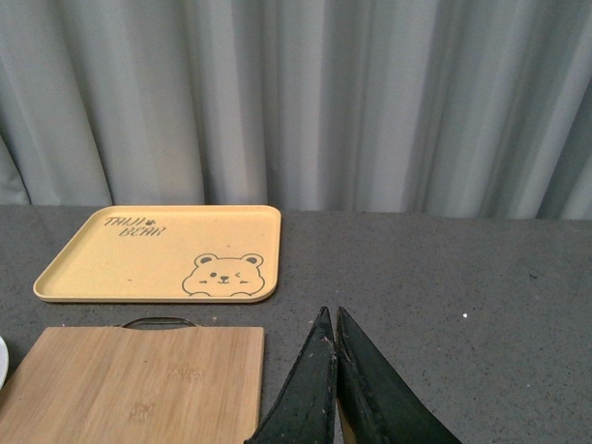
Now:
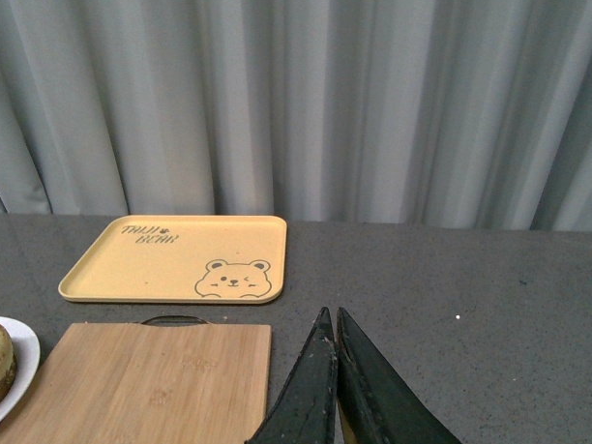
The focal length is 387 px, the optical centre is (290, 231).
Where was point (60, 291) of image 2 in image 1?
[35, 291]
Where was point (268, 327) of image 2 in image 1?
[261, 329]
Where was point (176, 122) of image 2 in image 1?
[160, 105]
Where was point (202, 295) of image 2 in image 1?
[190, 293]
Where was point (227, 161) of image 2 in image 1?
[217, 147]
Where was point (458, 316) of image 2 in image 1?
[465, 315]
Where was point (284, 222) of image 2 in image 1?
[278, 213]
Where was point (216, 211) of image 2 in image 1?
[205, 200]
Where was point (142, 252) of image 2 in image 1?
[126, 247]
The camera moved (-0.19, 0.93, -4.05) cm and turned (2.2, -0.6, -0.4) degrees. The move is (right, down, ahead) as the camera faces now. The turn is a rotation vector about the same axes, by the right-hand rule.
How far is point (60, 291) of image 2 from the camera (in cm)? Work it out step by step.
Same point in image 1: (35, 291)
Lens distortion: small
With the camera's turn undone = (35, 291) rotated by (-2.2, 0.6, 0.4) degrees = (39, 304)
Parallax in x = 39 - 60 = -21 px
Pixels from centre = 39 - 290 = -251 px
Depth = (focal length × move right - pixels from centre × move ahead) / parallax = (387 × (-0.19) - (-251) × (-4.05)) / (-21) = (-73.53 - 1016.55) / (-21) = -1090.08 / (-21) = 51.9 cm
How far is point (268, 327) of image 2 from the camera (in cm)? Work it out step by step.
Same point in image 1: (261, 329)
Lens distortion: small
With the camera's turn undone = (261, 329) rotated by (-2.2, 0.6, 0.4) degrees = (264, 345)
Parallax in y = 345 - 327 = 18 px
Pixels from centre = 345 - 231 = 114 px
Depth = (focal length × move down - pixels from centre × move ahead) / parallax = (387 × 0.93 - 114 × (-4.05)) / 18 = (359.91 - (-461.7)) / 18 = 821.61 / 18 = 45.6 cm
